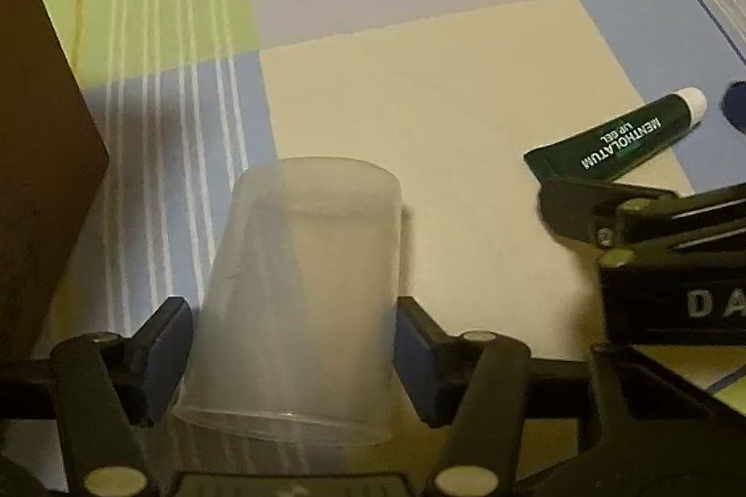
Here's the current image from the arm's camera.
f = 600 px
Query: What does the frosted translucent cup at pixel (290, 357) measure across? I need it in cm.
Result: 4.5 centimeters
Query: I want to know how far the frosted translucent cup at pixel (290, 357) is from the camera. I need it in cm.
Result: 12.7 centimeters
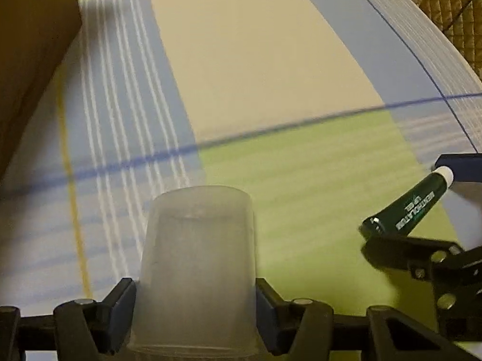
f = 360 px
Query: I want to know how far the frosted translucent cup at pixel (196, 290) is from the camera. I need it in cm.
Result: 13.5 centimeters
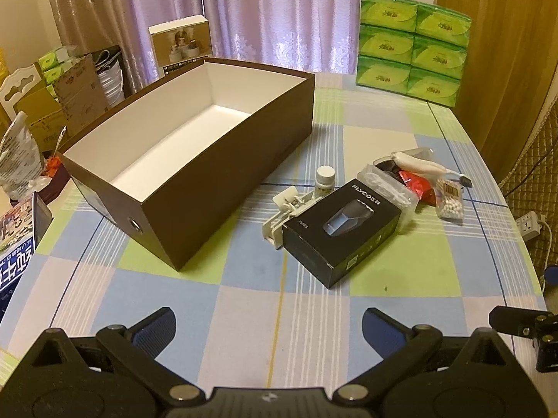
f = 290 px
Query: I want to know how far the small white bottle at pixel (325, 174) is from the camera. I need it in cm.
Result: 36.7 centimeters
